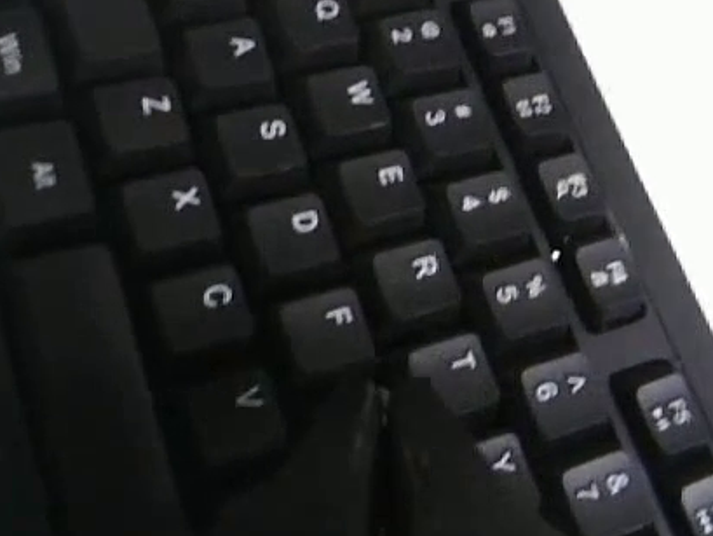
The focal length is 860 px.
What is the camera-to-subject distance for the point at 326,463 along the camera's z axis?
9.0cm

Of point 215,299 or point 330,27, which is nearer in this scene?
point 215,299

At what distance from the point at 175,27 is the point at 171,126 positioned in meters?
0.022

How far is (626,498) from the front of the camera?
6.06 inches

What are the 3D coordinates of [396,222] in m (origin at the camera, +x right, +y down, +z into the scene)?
(0.008, -0.009, 0.161)

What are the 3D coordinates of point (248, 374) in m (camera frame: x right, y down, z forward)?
(-0.018, 0.018, 0.145)

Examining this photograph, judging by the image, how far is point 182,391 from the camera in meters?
0.142

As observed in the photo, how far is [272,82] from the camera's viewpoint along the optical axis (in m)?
0.164

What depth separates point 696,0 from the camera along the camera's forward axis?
0.229 metres

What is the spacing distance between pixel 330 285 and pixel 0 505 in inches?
2.49

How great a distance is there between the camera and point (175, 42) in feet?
0.531

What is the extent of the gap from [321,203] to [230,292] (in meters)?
0.024

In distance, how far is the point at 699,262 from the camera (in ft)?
0.667

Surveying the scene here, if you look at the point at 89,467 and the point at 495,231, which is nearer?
the point at 89,467

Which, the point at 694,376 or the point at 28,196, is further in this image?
the point at 694,376

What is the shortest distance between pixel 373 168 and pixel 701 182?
95 mm

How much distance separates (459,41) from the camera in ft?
0.591

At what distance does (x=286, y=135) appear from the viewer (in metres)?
0.160

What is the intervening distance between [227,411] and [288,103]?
60 millimetres

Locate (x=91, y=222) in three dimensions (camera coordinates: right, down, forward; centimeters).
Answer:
(-4.5, -0.8, 14.8)
